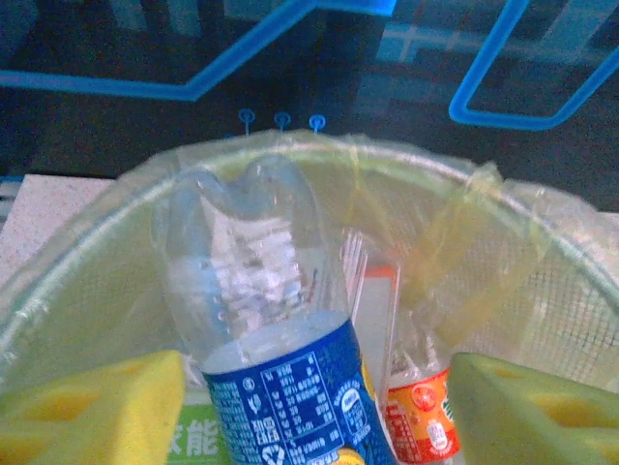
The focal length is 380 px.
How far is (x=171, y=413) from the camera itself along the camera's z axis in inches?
3.44

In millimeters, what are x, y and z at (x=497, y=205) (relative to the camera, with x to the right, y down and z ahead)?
(91, -13, 181)

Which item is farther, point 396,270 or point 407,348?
point 396,270

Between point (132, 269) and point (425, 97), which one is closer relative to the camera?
point (132, 269)

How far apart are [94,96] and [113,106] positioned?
0.72 inches

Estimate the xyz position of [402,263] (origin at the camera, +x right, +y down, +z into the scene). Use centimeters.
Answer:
(6.3, 2.1, 25.3)

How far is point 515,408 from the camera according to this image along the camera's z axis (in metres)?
0.063

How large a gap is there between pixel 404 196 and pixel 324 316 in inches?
3.89

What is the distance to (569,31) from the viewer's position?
0.307 meters

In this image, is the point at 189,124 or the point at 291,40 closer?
the point at 291,40

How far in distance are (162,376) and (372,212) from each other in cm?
16.0

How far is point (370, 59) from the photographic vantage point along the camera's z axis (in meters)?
0.331

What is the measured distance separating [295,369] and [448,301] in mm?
162

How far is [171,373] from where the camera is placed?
0.284 feet

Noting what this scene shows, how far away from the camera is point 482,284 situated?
0.701 feet

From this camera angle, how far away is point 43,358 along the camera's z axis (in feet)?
0.440

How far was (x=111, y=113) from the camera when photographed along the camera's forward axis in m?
0.384
